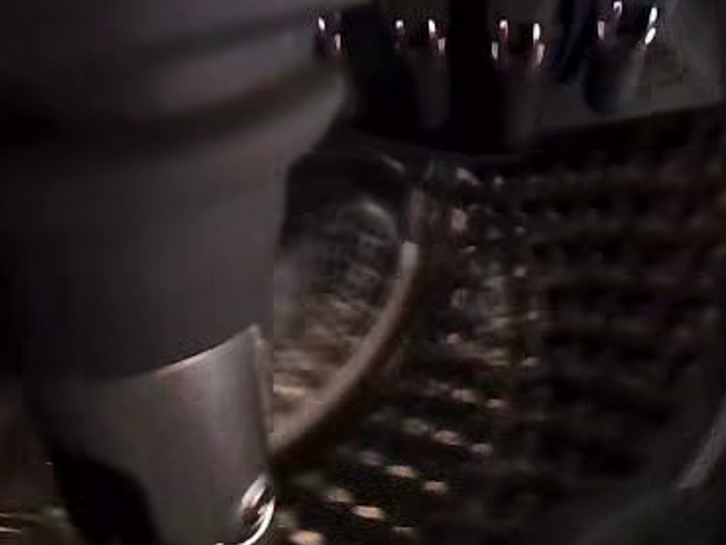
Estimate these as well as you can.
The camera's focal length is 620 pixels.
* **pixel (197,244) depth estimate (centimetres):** 6.5
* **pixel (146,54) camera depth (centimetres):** 5.1
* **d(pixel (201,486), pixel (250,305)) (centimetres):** 2.7
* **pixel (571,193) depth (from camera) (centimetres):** 17.1
